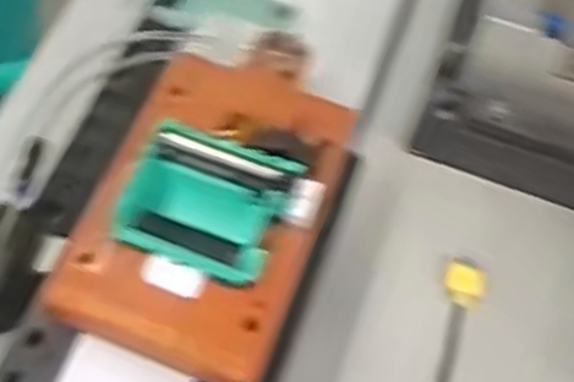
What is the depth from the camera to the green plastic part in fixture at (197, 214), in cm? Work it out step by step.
Edge pixels: (142, 152), (290, 212)
Physical size across the line of sight ≈ 7.3 cm
Size in the image = √((290 - 142)² + (212 - 152)²) = 160 px
Focal length ≈ 890 px
Depth = focal length × physical size / size in the image = 890 × 7.3 / 160 = 40.6 cm
